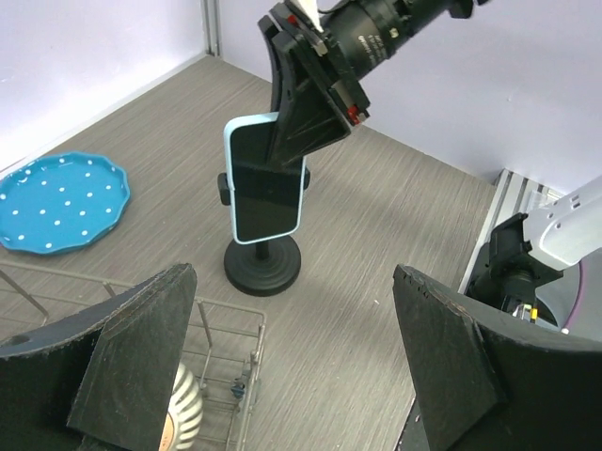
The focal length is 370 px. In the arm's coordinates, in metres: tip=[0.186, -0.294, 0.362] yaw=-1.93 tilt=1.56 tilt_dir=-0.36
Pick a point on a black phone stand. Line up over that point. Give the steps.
Black phone stand: at (261, 268)
Spot straight below the gripper: (269, 433)
Gap right in the image ≈ -0.021 m
Gap up in the image ≈ 0.203 m
Image right, in the arm's axes = (cos(yaw), sin(yaw)) = (cos(-1.93), sin(-1.93)) = (-0.352, -0.936)
Image up, in the arm's axes = (-sin(yaw), cos(yaw)) = (0.936, -0.352)
Move = gap right * image right + gap up * image up = -0.021 * (-0.352, -0.936) + 0.203 * (0.936, -0.352) = (0.197, -0.052) m
Target = tip + move = (0.186, -0.294) + (0.197, -0.052) = (0.383, -0.346) m
Distance to move = sqrt(0.197^2 + (-0.052)^2) = 0.204 m
Lined up already (within 0.02 m)? 0.204 >= 0.02, so no
